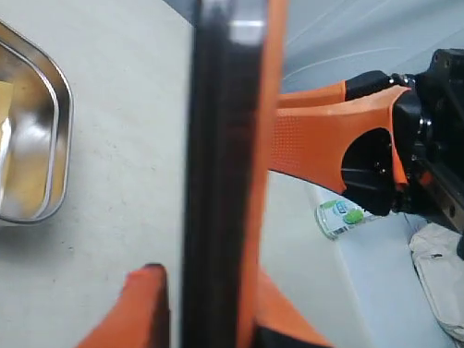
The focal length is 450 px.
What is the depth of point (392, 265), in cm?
127.3
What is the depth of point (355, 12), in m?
0.95
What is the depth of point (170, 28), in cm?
73.6
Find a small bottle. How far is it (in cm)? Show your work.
Position in the image: (340, 217)
Edge pixels: (335, 199), (350, 229)
Size in pixels = sqrt((350 - 335)^2 + (229 - 199)^2) = 34 px
True size ≈ 6.6 cm
Distance from the camera = focal length * true size / size in pixels = 450 * 6.6 / 34 = 87.4 cm
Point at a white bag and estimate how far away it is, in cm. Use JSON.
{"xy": [456, 280], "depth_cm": 131.4}
